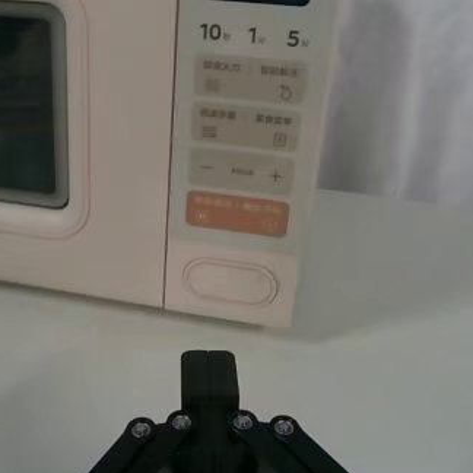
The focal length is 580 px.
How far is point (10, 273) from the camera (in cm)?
38.4
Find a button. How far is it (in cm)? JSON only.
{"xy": [227, 282], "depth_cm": 35.3}
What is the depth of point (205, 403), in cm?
14.6
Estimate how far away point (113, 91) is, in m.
0.32
